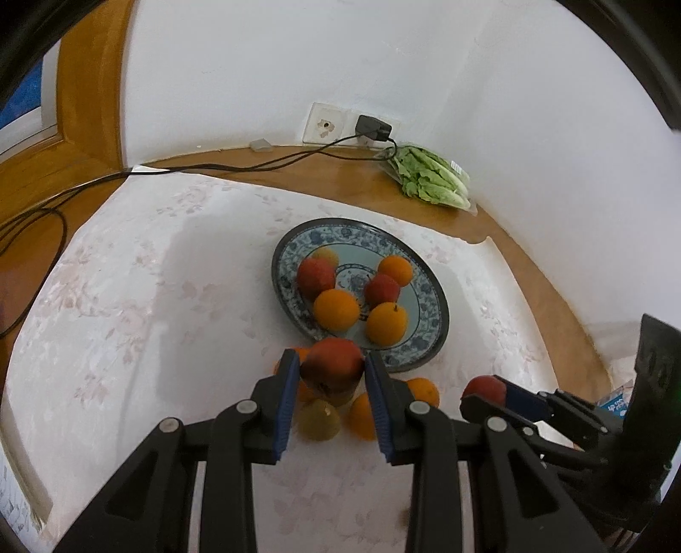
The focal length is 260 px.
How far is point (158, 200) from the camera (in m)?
0.24
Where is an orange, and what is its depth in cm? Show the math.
Position in the image: (393, 266)
Edge pixels: (382, 260), (411, 278)
Size in the image = √((411 − 382)² + (278 − 260)²) = 34 px
Physical size ≈ 3.3 cm
Distance from the camera = focal length × physical size ÷ size in the image = 260 × 3.3 ÷ 34 = 25.2 cm
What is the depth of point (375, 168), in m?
0.48
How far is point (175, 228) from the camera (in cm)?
22.4
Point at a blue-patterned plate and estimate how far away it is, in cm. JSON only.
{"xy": [360, 244], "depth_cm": 28.4}
